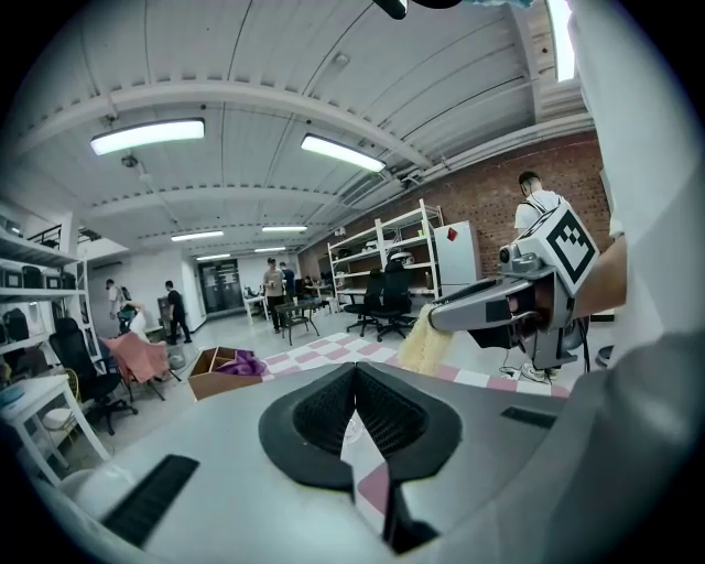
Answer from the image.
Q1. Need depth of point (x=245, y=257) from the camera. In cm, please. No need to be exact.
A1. Around 533 cm.

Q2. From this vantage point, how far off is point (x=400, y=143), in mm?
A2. Depth: 1971 mm.

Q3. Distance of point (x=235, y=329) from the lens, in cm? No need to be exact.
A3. About 391 cm from the camera.

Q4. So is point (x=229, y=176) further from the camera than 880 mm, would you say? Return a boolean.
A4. true

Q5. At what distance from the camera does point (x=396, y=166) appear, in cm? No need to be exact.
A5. Point (x=396, y=166) sits about 274 cm away.

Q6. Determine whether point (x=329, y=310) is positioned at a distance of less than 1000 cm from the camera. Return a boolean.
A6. true

